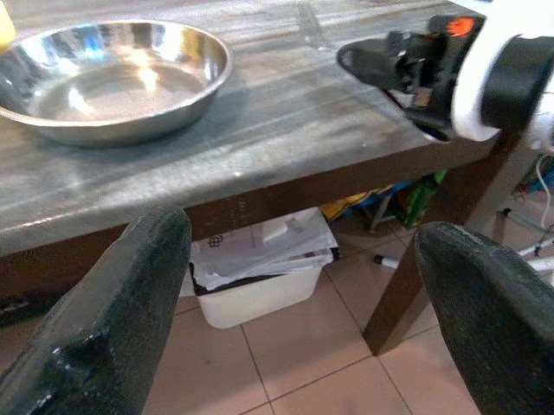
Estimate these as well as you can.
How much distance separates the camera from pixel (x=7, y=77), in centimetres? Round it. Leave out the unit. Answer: 23
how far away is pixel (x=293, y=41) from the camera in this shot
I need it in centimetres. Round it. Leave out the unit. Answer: 35
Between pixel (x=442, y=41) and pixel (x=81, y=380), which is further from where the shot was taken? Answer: pixel (x=442, y=41)
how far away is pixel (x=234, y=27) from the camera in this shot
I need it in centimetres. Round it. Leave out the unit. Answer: 37
